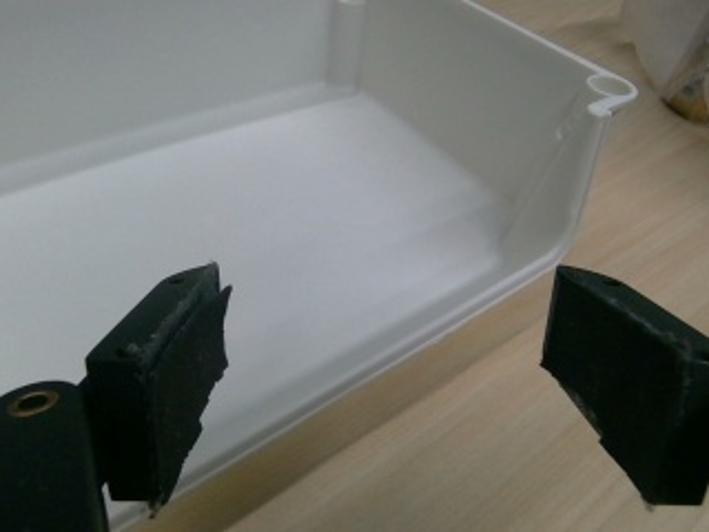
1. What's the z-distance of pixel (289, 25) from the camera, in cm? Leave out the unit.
28.4
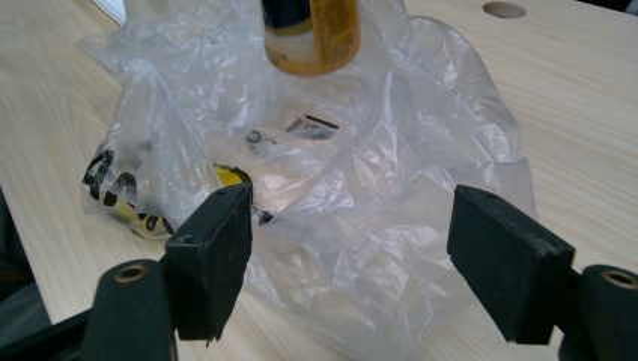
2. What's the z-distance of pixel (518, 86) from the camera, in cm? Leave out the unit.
28.9
